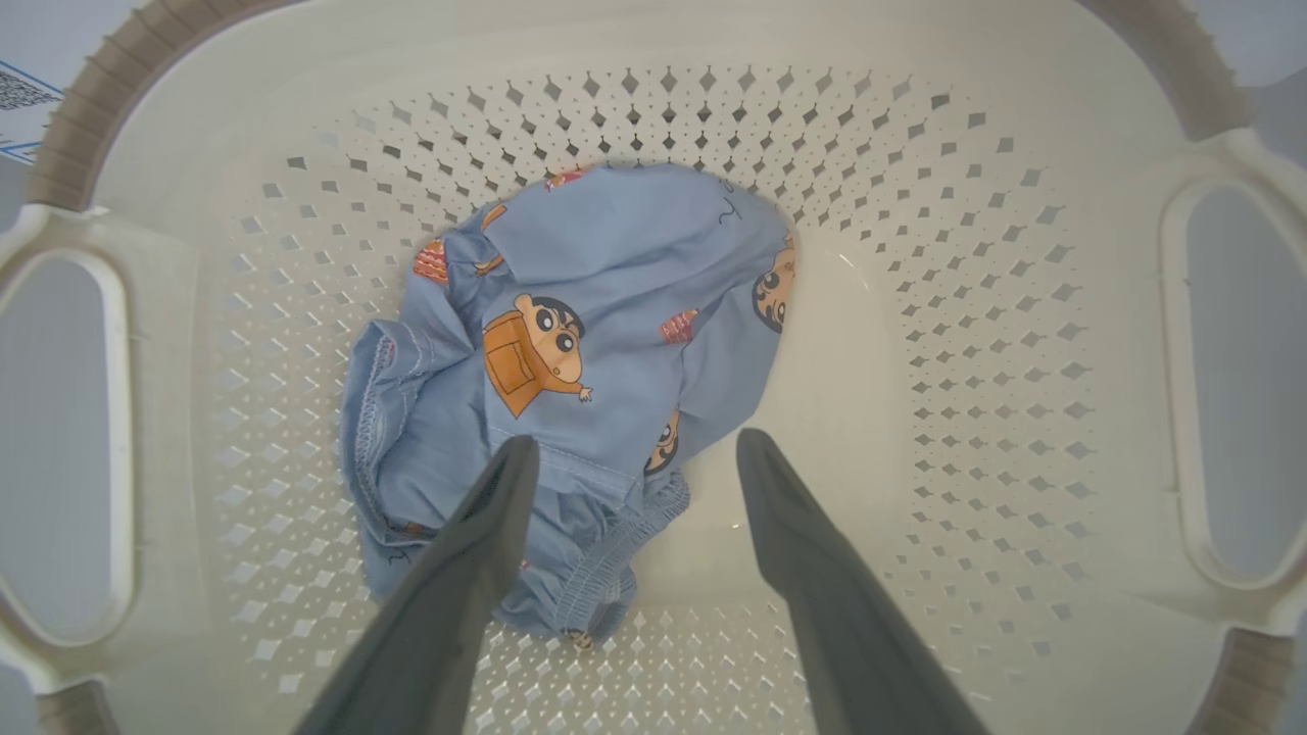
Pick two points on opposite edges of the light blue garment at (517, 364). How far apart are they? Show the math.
True size ≈ 14.6 cm
Endpoints: (404, 292), (680, 468)
Apparent size = √((680 - 404)² + (468 - 292)²) = 327 px
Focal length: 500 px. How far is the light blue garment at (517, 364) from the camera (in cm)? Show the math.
Depth = focal length · true size / apparent size = 500 · 14.6 / 327 = 22.3 cm
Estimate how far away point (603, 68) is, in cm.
14.7
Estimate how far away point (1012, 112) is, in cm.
13.8
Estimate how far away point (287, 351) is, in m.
0.18
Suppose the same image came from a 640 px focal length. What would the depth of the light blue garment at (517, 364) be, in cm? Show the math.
Depth = focal length · true size / apparent size = 640 · 14.6 / 327 = 28.6 cm
